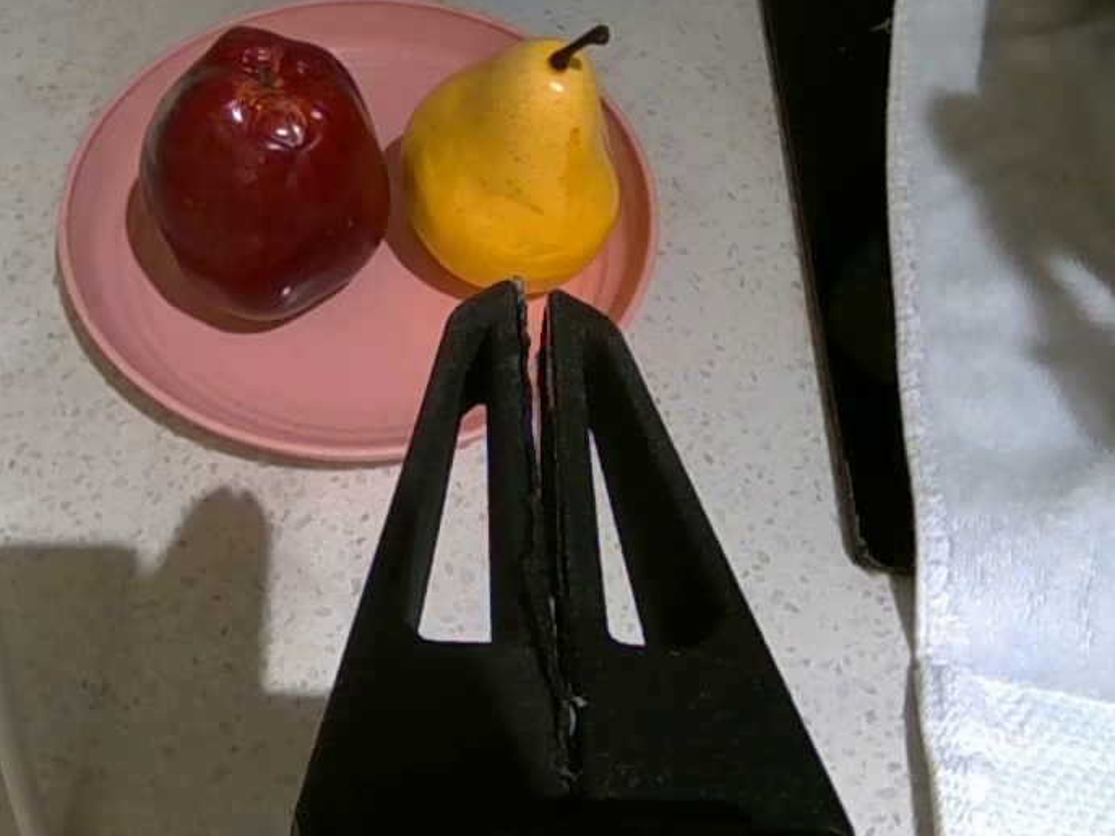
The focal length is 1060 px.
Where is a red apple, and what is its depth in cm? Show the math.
Position in the image: (265, 190)
Endpoints: (177, 83), (361, 267)
Apparent size = sqrt((361 - 177)^2 + (267 - 83)^2) = 260 px
True size: about 7.5 cm
Depth = focal length * true size / apparent size = 1060 * 7.5 / 260 = 30.6 cm
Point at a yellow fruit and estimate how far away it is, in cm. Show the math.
Position in the image: (503, 150)
Endpoints: (404, 170), (608, 154)
Apparent size = sqrt((608 - 404)^2 + (170 - 154)^2) = 205 px
True size: about 6.3 cm
Depth = focal length * true size / apparent size = 1060 * 6.3 / 205 = 32.6 cm
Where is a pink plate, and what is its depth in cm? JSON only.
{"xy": [309, 385], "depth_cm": 33.7}
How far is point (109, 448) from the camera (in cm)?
32.8
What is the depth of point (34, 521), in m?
0.315
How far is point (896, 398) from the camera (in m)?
0.348
